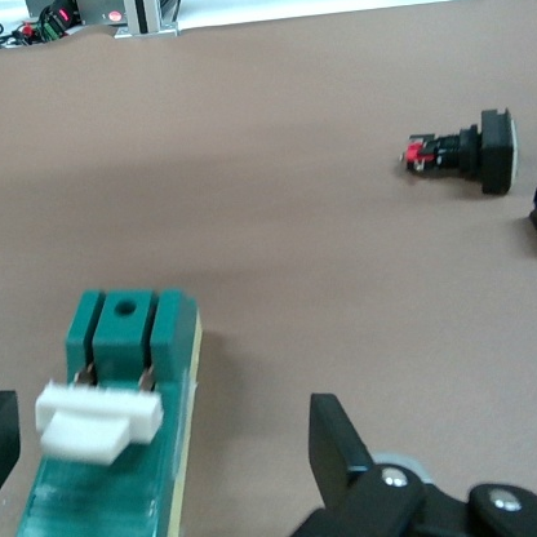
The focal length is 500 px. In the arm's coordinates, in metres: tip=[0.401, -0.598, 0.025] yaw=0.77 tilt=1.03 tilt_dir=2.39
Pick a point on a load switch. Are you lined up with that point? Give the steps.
Load switch: at (123, 371)
Going straight down, the gripper lands at: (166, 430)
Error right in the picture ≈ -0.015 m
Error up in the picture ≈ 0.022 m
Picture right, in the arm's axes = (cos(yaw), sin(yaw)) = (cos(0.77), sin(0.77)) = (0.718, 0.696)
Picture up, in the arm's axes = (-sin(yaw), cos(yaw)) = (-0.696, 0.718)
Move = error right × picture right + error up × picture up = -0.015 × (0.718, 0.696) + 0.022 × (-0.696, 0.718) = (-0.026, 0.005) m
Target = tip + move = (0.401, -0.598) + (-0.026, 0.005) = (0.375, -0.593) m
Length of the move = √((-0.026)² + 0.005²) = 0.026 m
Lined up (within 0.02 m)? 0.026 ≥ 0.02, so no
